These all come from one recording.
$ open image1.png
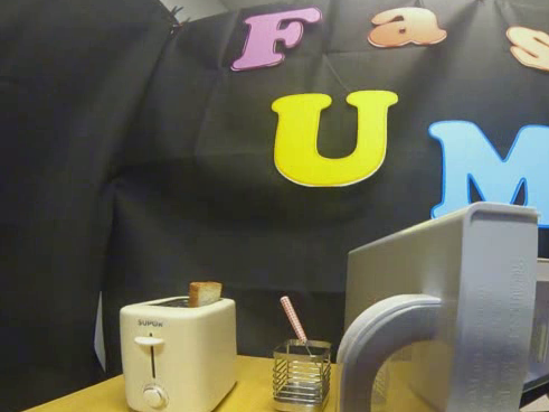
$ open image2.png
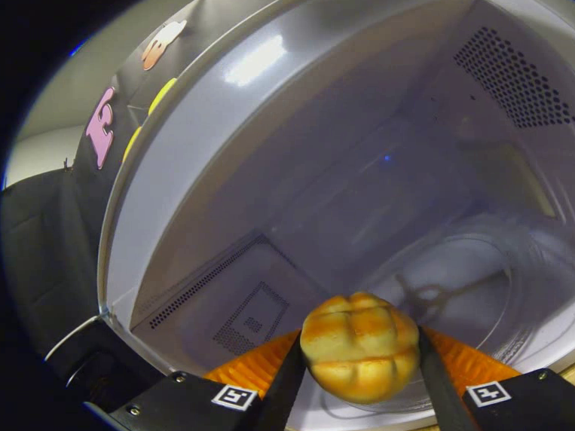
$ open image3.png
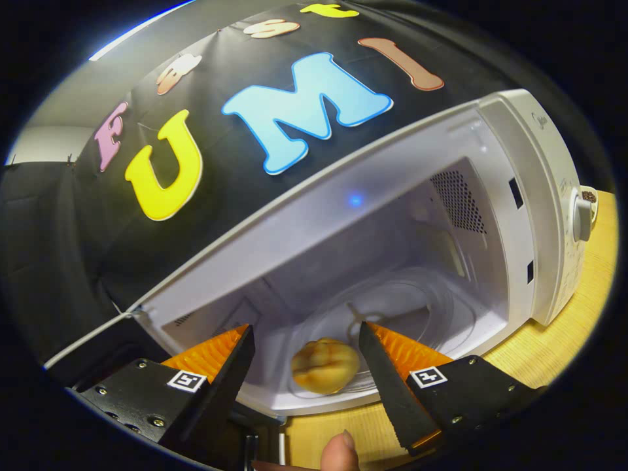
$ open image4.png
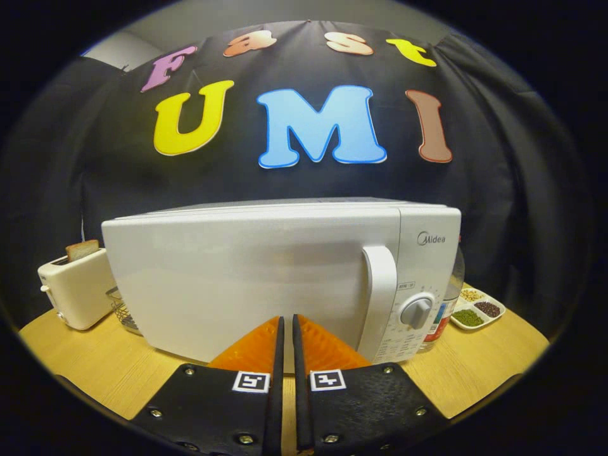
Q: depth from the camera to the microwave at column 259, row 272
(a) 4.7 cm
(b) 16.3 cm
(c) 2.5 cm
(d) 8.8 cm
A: b
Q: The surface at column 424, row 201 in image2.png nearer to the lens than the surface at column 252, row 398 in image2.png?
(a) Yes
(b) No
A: b
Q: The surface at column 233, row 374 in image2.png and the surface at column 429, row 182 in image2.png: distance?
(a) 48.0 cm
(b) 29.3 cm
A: b
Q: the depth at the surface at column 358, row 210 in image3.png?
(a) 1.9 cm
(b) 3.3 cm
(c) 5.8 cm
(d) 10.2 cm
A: d
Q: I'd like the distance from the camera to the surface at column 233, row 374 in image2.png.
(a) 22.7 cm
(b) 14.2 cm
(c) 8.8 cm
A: c
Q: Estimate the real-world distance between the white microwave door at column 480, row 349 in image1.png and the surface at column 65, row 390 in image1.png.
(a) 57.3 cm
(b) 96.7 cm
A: b
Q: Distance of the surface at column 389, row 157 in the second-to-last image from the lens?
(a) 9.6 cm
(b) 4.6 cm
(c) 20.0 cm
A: a
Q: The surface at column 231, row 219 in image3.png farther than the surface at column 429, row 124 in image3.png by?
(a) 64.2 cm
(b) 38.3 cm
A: b
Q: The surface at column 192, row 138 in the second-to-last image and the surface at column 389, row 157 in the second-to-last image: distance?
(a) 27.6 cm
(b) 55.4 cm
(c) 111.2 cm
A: b
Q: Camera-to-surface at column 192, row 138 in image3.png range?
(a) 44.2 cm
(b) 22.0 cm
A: a
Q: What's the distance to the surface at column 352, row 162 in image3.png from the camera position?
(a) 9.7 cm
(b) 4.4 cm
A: a
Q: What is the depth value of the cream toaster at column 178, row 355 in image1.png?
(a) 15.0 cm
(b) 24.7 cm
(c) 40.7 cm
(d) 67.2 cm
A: c
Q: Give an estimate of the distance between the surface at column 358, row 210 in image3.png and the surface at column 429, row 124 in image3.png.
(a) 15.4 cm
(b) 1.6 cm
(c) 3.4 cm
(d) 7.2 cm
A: d
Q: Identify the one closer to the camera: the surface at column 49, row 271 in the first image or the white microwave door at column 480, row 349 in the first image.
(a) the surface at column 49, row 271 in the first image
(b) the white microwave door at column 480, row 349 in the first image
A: b
